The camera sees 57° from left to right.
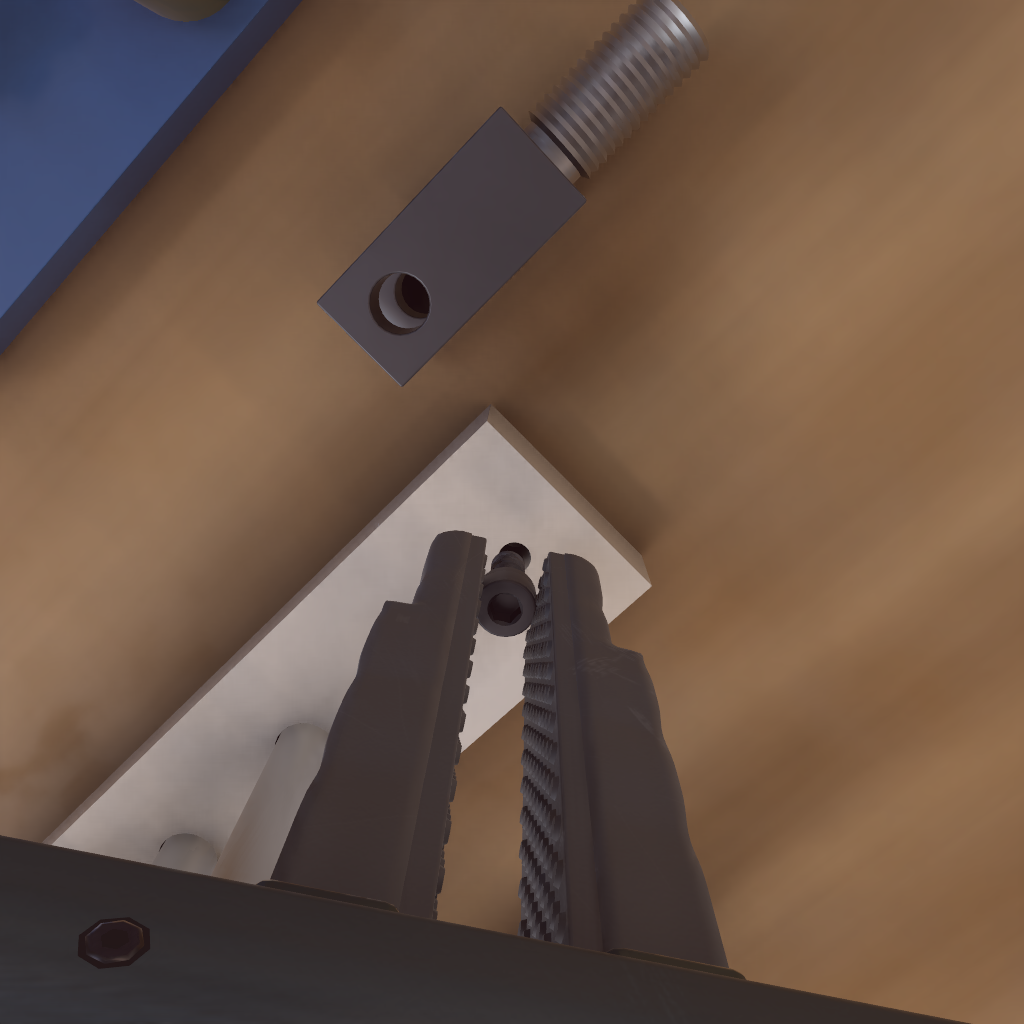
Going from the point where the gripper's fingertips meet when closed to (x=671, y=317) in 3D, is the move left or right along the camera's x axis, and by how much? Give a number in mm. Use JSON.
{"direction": "right", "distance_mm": 43}

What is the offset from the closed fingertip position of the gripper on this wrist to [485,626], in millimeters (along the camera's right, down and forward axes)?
(-4, 6, -6)

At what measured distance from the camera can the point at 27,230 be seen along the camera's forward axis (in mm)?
224

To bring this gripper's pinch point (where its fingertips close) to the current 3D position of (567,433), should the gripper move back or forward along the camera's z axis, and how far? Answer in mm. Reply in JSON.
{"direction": "forward", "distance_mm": 50}

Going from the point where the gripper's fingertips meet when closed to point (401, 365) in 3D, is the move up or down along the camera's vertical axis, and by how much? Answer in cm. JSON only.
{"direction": "up", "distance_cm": 4.9}

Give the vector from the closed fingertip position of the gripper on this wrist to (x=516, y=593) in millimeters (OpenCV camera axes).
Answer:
(2, -1, -9)

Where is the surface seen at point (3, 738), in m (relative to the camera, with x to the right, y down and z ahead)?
(-0.154, 0.068, 0.287)

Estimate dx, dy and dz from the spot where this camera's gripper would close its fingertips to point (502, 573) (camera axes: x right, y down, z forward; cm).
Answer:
(-0.1, -0.5, -0.6)

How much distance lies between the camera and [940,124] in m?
0.233

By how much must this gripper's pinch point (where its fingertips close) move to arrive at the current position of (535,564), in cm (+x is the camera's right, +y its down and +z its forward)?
(0.7, -0.5, 3.5)

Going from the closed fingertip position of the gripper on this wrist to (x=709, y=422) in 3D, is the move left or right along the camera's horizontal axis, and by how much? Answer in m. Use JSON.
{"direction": "right", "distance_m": 0.054}

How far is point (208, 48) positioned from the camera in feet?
0.696

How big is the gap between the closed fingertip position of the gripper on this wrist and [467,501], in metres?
0.038

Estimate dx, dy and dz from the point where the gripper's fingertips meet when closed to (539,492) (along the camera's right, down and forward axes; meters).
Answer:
(0.008, -0.023, 0.030)

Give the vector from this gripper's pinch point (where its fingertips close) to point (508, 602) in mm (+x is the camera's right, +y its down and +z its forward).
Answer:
(0, 2, -3)

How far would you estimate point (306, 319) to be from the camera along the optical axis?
250 millimetres

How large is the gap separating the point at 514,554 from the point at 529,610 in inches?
1.00

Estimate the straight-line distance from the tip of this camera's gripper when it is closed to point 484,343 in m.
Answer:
0.076
